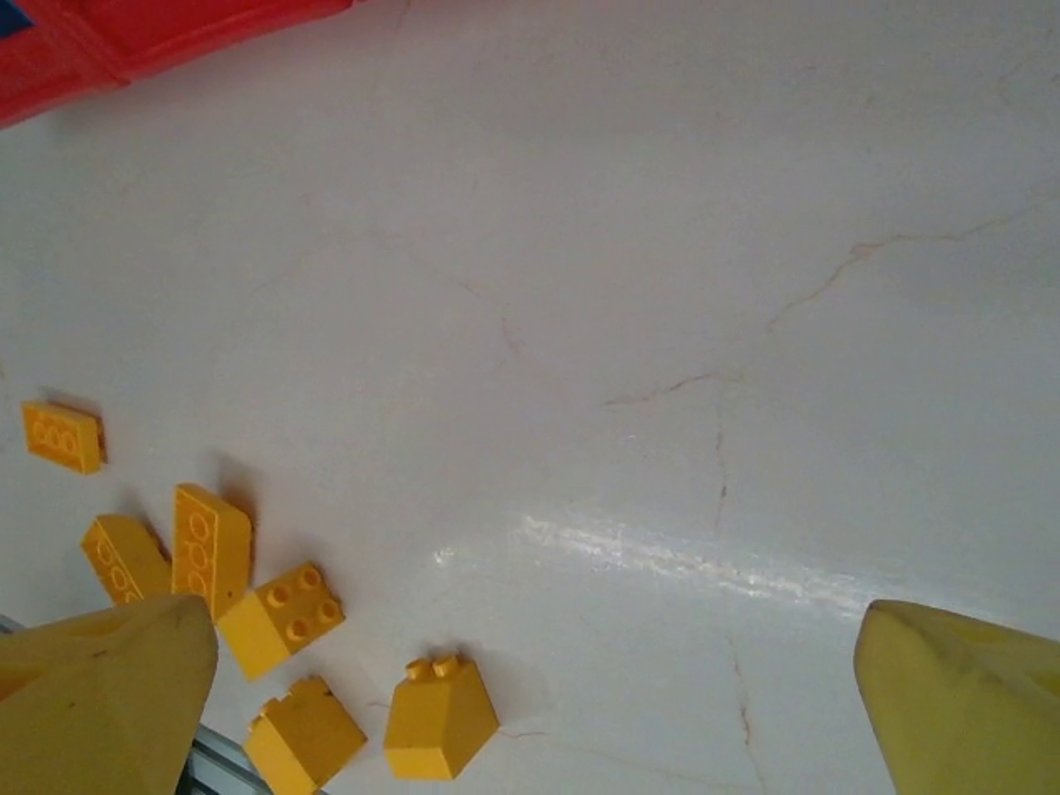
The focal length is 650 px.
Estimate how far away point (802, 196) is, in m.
0.167
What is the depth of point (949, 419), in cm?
16.0
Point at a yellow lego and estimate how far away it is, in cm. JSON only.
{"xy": [443, 719], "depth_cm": 23.6}
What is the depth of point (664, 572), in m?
0.207
